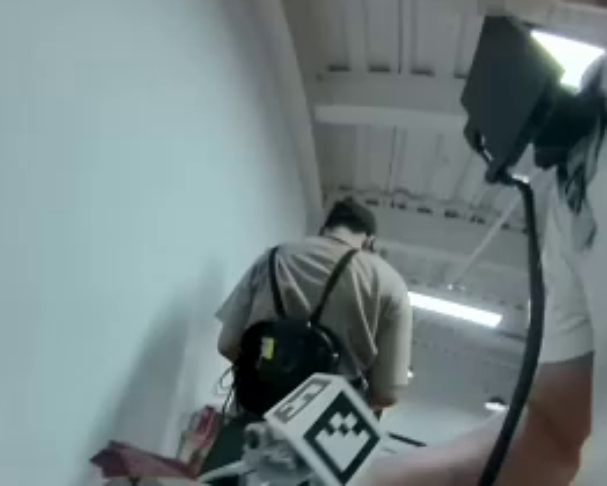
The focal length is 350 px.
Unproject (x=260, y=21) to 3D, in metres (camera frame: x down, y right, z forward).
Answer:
(-0.963, -0.118, 1.489)

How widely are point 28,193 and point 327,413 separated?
58.4cm

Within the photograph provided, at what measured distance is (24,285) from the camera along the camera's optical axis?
472 mm

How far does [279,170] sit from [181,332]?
1.121 m

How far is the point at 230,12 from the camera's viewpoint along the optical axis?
4.173 feet

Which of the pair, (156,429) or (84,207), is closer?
(84,207)

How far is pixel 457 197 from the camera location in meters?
3.047

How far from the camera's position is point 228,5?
1.253 meters

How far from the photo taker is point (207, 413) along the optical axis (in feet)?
4.154

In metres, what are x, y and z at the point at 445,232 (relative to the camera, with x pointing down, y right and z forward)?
(-0.112, 1.256, 3.319)

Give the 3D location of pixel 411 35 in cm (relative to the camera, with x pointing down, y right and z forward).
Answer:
(-107.0, 61.7, 188.6)

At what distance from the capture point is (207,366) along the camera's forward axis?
50.55 inches

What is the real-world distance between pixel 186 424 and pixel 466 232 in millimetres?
2917

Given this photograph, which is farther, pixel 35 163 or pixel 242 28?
pixel 242 28

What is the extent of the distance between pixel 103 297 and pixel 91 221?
0.180 meters

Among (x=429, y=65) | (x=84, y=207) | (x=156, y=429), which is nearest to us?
(x=84, y=207)

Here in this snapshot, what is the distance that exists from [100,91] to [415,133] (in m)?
2.214

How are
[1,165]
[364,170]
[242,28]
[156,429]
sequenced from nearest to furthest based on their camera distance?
[1,165], [156,429], [242,28], [364,170]

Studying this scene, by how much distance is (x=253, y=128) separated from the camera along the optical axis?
60.54 inches

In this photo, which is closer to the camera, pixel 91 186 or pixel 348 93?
pixel 91 186

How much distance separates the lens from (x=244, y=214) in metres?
1.489

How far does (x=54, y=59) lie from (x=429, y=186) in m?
2.871

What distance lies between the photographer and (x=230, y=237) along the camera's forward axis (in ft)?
4.475
